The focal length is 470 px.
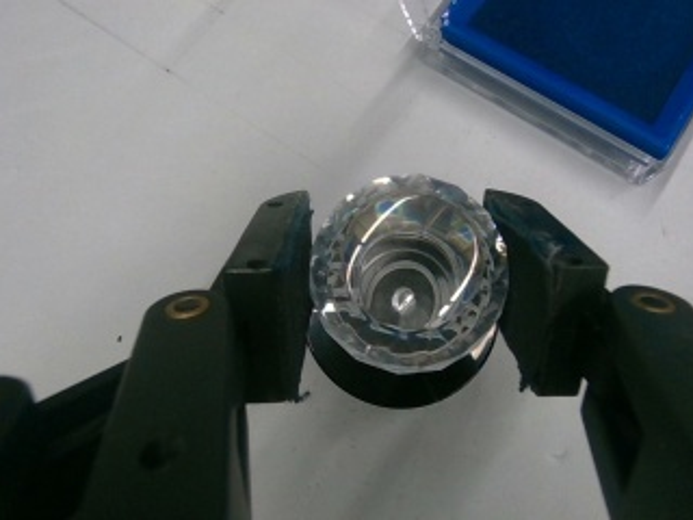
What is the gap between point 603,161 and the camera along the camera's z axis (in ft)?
0.49

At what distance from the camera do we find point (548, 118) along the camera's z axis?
0.494 feet

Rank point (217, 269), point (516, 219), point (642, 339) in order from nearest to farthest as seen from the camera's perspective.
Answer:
point (642, 339) < point (516, 219) < point (217, 269)

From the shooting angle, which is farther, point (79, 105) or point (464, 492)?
point (79, 105)

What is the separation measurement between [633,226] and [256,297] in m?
0.13

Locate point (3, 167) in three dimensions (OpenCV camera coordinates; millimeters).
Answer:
(-118, -32, 167)

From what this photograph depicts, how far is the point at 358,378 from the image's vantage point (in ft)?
0.37

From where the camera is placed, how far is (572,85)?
14.3cm

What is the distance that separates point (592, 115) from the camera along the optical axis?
0.14 m

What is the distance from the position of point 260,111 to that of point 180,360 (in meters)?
0.12

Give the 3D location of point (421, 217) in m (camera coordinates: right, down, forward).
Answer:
(0.016, -0.009, 0.097)

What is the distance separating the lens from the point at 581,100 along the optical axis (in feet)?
0.46

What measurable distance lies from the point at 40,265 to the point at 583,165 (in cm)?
18.2

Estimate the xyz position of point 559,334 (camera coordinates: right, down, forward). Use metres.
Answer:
(0.038, 0.013, 0.081)

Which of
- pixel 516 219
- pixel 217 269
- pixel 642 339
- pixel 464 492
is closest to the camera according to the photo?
pixel 642 339

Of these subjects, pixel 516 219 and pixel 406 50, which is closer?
pixel 516 219

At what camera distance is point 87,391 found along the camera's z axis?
7.1 centimetres

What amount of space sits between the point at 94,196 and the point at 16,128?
0.04m

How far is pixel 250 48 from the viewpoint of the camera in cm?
17.2

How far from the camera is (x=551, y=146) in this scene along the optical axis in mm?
154

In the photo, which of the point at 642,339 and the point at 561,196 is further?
the point at 561,196

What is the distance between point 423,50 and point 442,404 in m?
0.12

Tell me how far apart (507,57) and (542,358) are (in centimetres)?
10.5
